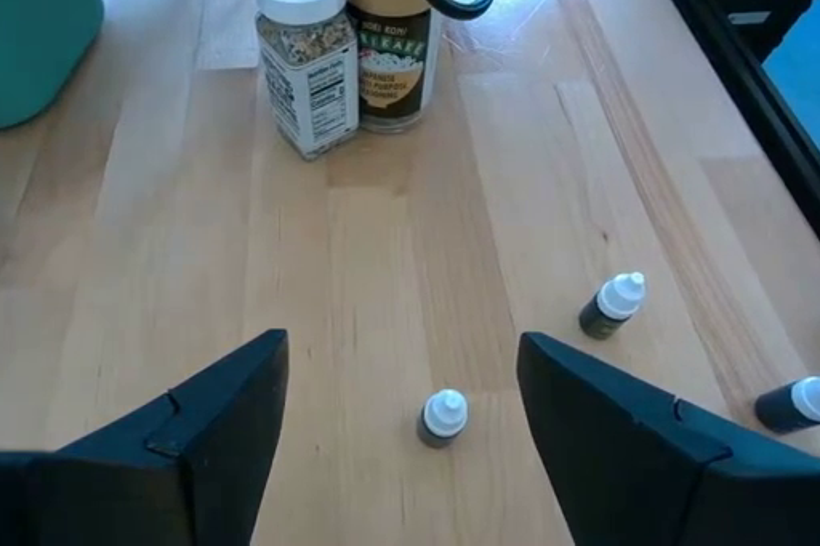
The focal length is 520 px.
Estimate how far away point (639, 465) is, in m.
0.067
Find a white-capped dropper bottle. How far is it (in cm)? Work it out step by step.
Location: (442, 415)
Edge pixels: (418, 418), (468, 418)
Size in the image = 468 − 418 = 50 px
Real size ≈ 2.1 cm
Depth = focal length × real size ÷ size in the image = 520 × 2.1 ÷ 50 = 21.8 cm
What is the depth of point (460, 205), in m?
0.310
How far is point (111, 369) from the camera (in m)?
0.261
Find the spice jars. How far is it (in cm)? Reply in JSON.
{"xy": [303, 58], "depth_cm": 26.4}
